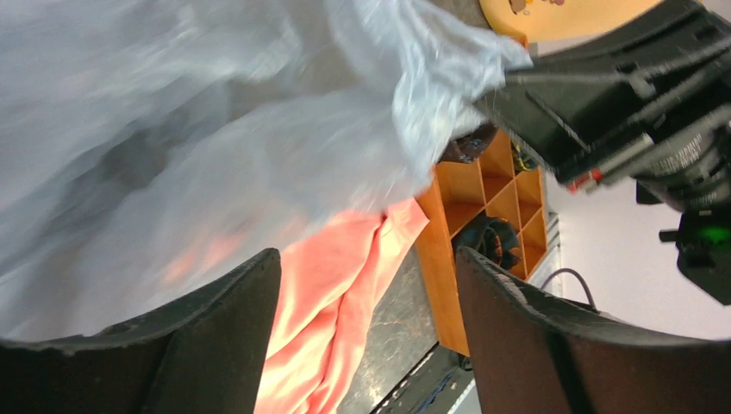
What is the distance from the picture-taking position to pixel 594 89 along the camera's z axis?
0.631 feet

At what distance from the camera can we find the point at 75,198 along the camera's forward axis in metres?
0.214

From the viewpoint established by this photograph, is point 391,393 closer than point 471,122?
No

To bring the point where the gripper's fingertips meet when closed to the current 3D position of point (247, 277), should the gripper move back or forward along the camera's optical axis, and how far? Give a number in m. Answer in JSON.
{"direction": "back", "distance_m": 0.040}

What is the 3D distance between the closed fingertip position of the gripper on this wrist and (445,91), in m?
0.083

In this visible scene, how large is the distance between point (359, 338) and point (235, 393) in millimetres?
267

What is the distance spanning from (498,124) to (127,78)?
224mm

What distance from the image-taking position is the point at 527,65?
195 millimetres

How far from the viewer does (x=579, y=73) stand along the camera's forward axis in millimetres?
188

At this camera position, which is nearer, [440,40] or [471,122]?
[440,40]

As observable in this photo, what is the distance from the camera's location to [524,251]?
2.003 ft

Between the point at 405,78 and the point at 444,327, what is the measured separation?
1.282ft

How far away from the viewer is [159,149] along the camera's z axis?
242 millimetres

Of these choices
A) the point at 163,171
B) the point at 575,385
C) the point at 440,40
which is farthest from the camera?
the point at 163,171

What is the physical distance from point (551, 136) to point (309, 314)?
0.217 metres

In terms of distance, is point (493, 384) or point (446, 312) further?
point (446, 312)

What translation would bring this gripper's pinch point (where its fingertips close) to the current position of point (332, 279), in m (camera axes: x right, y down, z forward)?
(-0.031, 0.041, 0.167)

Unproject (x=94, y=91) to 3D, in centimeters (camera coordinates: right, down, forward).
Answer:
(-16.2, -6.8, 21.5)

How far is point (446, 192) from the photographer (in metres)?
0.473

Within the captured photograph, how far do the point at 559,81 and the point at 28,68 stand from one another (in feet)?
0.913

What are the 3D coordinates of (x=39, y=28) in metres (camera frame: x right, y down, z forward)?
(-0.177, -0.095, 0.197)

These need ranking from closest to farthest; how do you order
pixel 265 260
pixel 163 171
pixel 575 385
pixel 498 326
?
pixel 575 385 < pixel 498 326 < pixel 265 260 < pixel 163 171

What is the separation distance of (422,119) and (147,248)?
0.195 metres

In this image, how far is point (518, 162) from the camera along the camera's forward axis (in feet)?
1.641

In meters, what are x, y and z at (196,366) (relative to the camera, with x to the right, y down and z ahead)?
(-0.036, 0.033, 0.077)

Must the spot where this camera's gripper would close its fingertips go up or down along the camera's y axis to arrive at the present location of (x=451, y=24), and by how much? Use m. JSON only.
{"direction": "up", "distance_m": 0.103}

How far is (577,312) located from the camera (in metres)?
0.082
